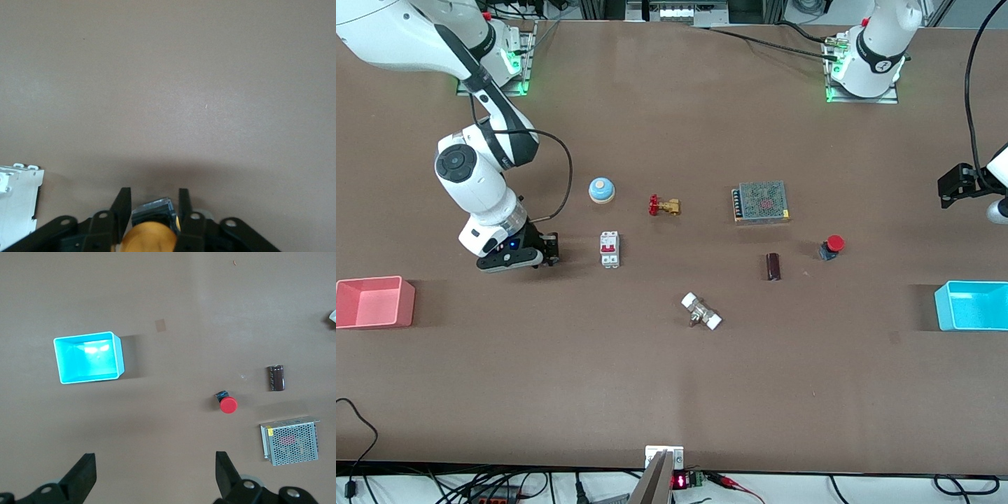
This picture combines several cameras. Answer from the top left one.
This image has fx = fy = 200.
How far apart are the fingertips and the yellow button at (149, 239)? 0.038 meters
